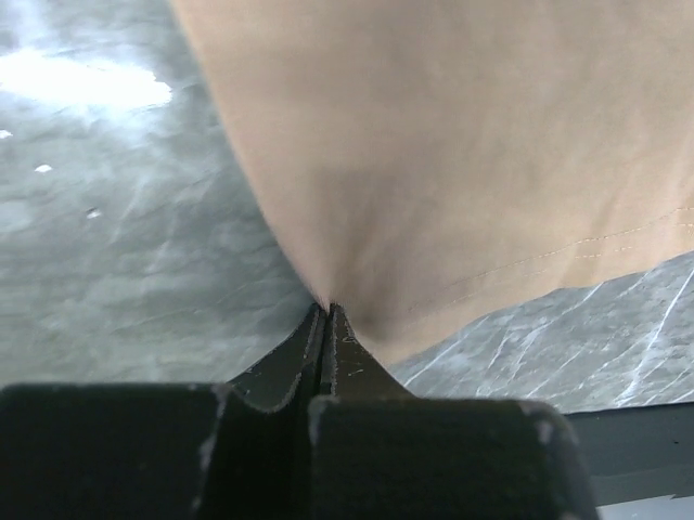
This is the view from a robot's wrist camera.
Query: Is pixel column 495, row 345 in front of pixel column 149, row 24, as seen from the camera? Write 1 for yes and 0 for no.
Result: 0
Query: Are the camera and pixel column 261, row 317 separated by more than 3.7 inches? Write 1 for yes and 0 for no.
Result: 1
Query: What's the range from the camera to pixel column 548, row 209, in inches? Use a full sentence.
Result: The distance between the lens and pixel column 548, row 209 is 5.7 inches.
Query: From where the camera stands, is pixel column 605, row 248 or pixel column 45, row 259 closer? Use a full sentence.
Result: For pixel column 605, row 248 versus pixel column 45, row 259, closer to the camera is pixel column 45, row 259.
Query: Depth estimate for pixel column 170, row 106, please. Measure in inches. Tell me briefly.
Result: The camera depth at pixel column 170, row 106 is 4.1 inches.
